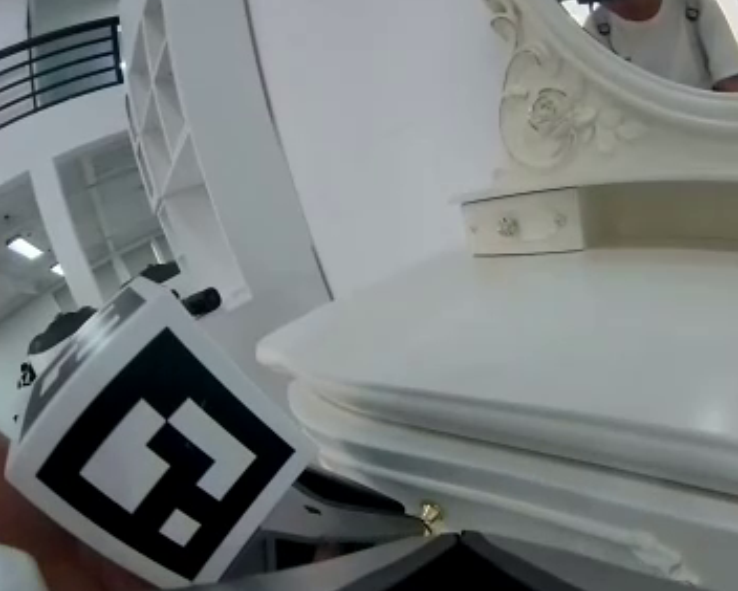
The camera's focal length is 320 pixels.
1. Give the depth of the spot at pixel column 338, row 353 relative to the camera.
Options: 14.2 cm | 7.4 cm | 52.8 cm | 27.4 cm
27.4 cm
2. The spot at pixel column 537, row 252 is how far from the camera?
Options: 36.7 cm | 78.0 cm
36.7 cm
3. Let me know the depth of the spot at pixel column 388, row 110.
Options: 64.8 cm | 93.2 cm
64.8 cm
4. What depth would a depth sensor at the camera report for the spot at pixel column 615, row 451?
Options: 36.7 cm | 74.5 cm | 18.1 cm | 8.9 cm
8.9 cm
